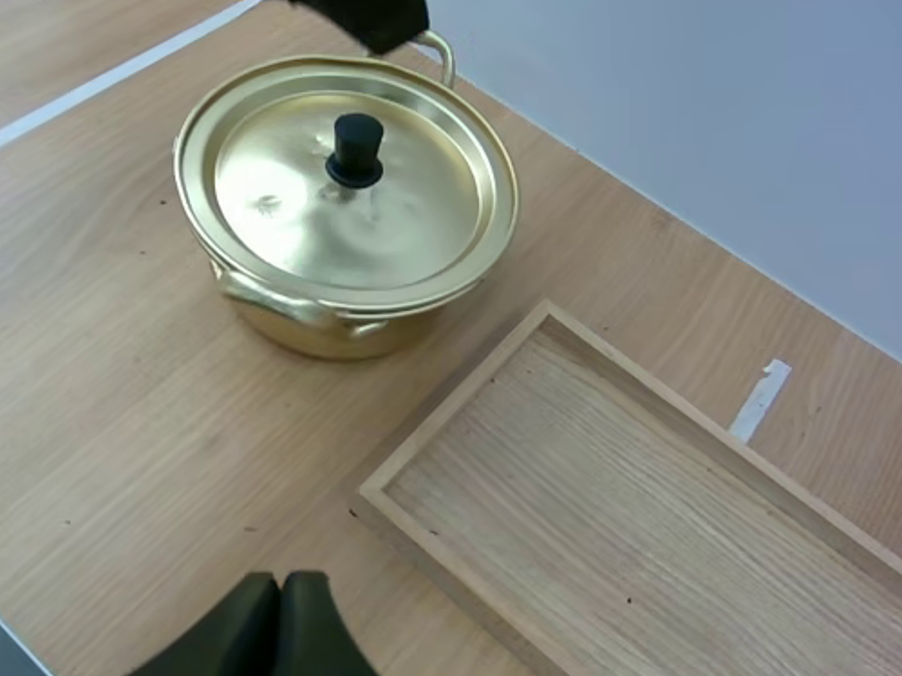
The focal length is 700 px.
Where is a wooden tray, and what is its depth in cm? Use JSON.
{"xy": [743, 640], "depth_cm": 32.5}
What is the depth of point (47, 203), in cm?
40.5
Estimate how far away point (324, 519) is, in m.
0.34
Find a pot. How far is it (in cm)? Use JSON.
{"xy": [349, 194], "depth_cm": 33.4}
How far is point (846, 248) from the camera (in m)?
0.41
